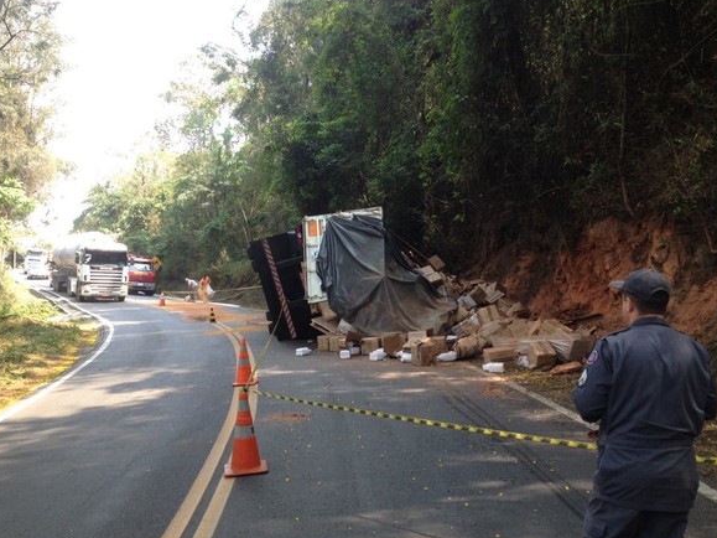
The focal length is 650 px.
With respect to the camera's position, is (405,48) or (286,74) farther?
(286,74)

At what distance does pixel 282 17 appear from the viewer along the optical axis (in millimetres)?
32310

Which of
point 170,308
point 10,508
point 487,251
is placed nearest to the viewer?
point 10,508

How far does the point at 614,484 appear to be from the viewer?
258 centimetres

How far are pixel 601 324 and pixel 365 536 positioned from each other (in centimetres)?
846

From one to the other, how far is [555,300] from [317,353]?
5042mm

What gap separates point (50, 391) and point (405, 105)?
41.2ft

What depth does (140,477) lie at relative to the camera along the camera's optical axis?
5.76 m

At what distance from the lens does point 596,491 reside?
8.78 feet

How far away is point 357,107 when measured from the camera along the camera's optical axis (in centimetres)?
2040

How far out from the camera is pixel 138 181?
6681 cm

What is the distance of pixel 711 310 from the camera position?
351 inches

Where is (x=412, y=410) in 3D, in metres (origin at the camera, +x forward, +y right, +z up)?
(7.81, 0.66, -1.71)

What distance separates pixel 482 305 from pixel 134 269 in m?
32.9

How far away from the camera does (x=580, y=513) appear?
4513 mm

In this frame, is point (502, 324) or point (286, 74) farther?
point (286, 74)

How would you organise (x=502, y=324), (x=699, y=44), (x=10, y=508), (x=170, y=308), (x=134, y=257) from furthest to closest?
(x=134, y=257) → (x=170, y=308) → (x=502, y=324) → (x=699, y=44) → (x=10, y=508)

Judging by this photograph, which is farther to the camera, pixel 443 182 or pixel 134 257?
pixel 134 257

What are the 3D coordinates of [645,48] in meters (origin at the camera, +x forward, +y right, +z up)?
(10.19, 4.54, 3.48)

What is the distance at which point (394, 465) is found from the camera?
5753 mm

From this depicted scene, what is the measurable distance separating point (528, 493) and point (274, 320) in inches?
455

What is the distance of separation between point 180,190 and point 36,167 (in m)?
15.6

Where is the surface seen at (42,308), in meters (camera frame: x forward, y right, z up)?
(26.70, -13.02, -1.61)
